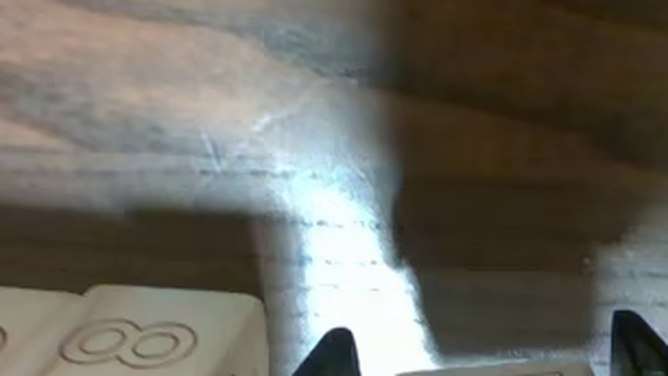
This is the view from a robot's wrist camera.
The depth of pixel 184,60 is 11 cm.
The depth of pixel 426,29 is 10 cm.
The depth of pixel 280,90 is 11 cm.
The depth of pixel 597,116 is 10 cm.
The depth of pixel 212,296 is 12 cm.
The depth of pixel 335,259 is 12 cm.
